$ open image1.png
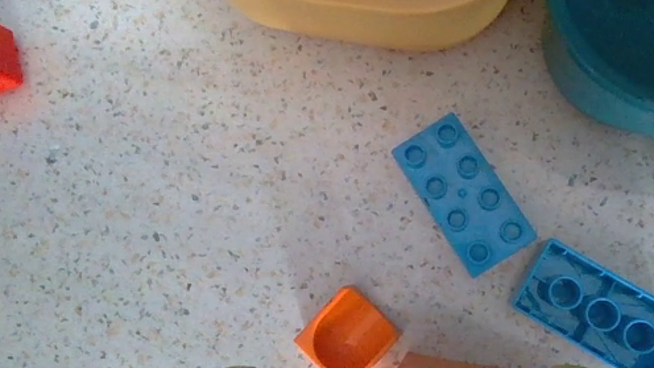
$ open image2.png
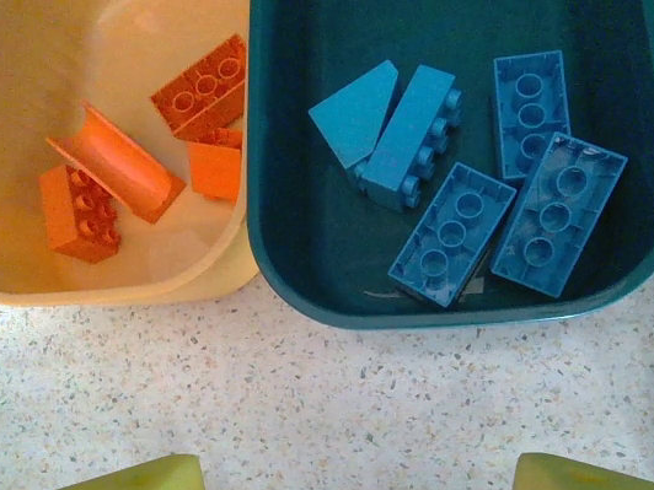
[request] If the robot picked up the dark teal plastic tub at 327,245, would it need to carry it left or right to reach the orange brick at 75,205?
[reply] Left.
